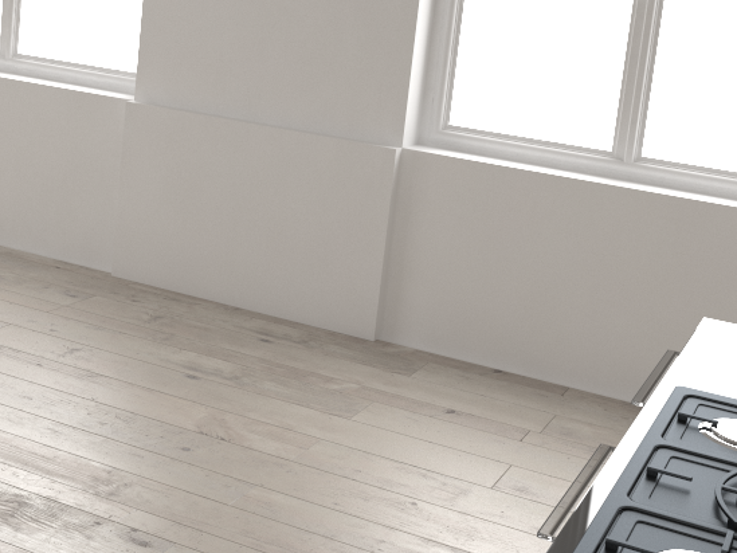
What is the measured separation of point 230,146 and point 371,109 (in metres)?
0.68

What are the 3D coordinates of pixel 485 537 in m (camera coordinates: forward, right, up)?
(3.47, 0.33, -0.73)

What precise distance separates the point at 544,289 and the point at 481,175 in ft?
1.70

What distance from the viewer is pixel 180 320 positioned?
16.5ft

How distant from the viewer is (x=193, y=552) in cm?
319

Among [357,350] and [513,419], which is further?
[357,350]

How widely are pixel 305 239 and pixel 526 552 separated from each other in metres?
2.05

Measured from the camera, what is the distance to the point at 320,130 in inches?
199

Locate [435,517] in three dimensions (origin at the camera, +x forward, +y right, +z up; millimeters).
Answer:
(3553, 194, -692)

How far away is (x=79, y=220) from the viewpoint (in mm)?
5660

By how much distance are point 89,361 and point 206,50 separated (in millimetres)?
1551

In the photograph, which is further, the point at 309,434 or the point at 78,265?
the point at 78,265

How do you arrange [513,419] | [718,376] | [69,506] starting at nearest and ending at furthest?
[718,376], [69,506], [513,419]

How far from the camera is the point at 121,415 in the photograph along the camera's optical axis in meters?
4.00

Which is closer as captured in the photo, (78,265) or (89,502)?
(89,502)

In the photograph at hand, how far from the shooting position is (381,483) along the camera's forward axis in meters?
3.73

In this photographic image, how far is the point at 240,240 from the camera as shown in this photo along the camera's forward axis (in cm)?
524

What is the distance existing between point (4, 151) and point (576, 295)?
289 cm

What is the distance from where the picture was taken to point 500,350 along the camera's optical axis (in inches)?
193

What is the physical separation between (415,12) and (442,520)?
2.16 m

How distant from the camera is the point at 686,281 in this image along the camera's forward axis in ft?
14.9

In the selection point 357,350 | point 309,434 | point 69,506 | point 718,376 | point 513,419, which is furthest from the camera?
point 357,350

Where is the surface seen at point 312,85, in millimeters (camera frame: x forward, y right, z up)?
(5026, -242, 818)
